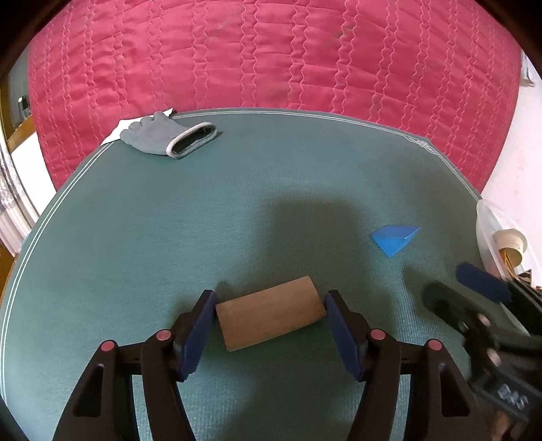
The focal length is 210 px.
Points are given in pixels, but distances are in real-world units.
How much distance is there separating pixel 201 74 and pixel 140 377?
18.93 inches

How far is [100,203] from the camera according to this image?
0.579ft

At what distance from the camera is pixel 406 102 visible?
35.6 cm

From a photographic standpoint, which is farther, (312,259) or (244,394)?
(312,259)

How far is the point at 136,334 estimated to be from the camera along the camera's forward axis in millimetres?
103

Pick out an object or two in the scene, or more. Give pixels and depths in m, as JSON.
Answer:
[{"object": "quilted crimson backdrop", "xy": [271, 58], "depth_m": 0.303}]

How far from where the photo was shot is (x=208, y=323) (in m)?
0.100

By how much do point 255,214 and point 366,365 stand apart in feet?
0.460

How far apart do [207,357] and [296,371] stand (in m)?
0.051

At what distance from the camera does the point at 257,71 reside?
0.324m

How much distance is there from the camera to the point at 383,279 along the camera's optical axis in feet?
0.462

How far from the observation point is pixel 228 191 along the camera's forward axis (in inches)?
7.60

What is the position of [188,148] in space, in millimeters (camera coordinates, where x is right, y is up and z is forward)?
(-109, 116, 236)

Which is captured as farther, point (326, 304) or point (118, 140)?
point (118, 140)

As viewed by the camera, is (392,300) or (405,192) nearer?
(392,300)

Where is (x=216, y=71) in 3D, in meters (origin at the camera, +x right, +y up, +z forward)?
(-0.114, 0.338, 0.313)

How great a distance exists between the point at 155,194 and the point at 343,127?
13.09 inches

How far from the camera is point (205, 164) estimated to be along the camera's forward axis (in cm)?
22.3
